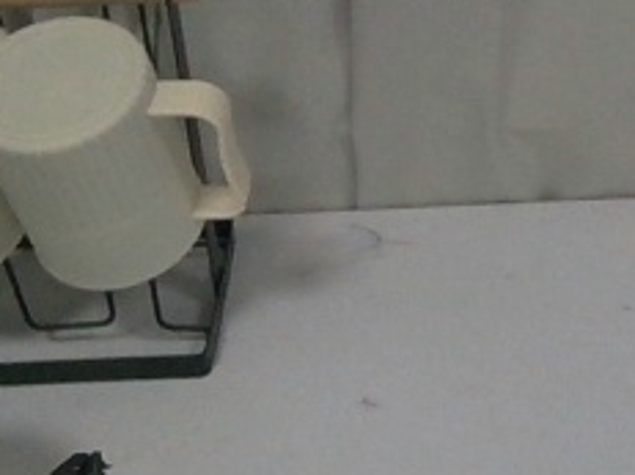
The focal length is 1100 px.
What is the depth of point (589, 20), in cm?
58.1
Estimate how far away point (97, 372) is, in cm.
52.2
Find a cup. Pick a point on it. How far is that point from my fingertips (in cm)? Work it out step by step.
Where the fingertips would meet: pixel (507, 459), depth ≈ 10.0 cm
Cup: pixel (70, 111), depth ≈ 42.7 cm
Ahead = object depth - fingertip depth = 42.7 - 10.0 = 32.7 cm
Right of the fingertips ≈ -14.5 cm
Down from the fingertips ≈ -6.3 cm
Distance = √(ahead² + right² + down²) = √(32.7² + (-14.5)² + (-6.3)²) = 36.3 cm
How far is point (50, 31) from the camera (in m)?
0.450
